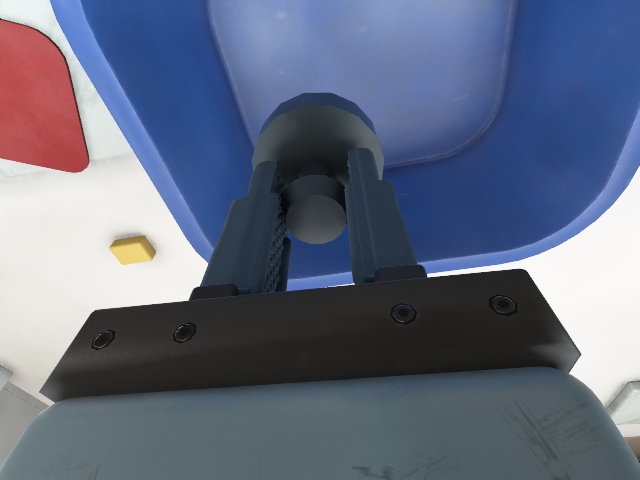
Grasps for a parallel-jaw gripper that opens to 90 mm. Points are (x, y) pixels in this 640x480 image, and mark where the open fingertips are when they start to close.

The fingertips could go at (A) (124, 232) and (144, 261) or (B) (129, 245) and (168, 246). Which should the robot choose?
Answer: A

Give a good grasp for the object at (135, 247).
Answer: [[120, 230], [147, 262]]

